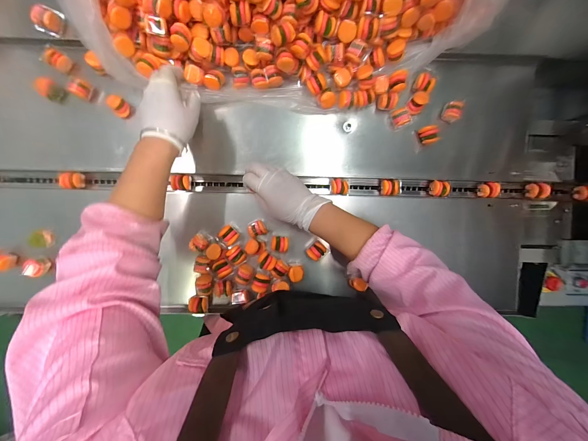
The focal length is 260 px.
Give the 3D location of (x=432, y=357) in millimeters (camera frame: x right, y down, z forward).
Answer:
(134, 132, 250)

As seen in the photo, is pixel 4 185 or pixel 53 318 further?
pixel 4 185

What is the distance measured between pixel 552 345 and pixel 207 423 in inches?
60.11

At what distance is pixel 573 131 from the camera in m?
0.562

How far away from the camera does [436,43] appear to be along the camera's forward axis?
44.1cm

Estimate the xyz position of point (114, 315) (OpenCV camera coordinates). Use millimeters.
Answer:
(-196, 104, 282)

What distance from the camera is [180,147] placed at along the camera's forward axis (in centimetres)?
37.5

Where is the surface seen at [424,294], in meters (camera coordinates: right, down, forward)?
(0.171, 0.096, 0.338)

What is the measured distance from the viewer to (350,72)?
464mm

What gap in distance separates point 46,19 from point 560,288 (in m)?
1.297

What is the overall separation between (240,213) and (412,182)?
372mm

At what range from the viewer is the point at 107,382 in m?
0.222

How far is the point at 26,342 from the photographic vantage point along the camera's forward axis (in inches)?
10.02

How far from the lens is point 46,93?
0.450 m

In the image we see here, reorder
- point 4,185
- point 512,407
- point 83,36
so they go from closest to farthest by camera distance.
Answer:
1. point 512,407
2. point 83,36
3. point 4,185

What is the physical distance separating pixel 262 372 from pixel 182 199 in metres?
0.346

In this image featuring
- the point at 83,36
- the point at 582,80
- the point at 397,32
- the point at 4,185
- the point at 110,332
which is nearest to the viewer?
the point at 110,332

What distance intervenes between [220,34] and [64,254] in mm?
396

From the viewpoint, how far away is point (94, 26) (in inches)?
14.73

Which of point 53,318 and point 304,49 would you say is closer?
point 53,318

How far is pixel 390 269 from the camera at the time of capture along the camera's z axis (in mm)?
374

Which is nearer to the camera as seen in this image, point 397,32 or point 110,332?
point 110,332
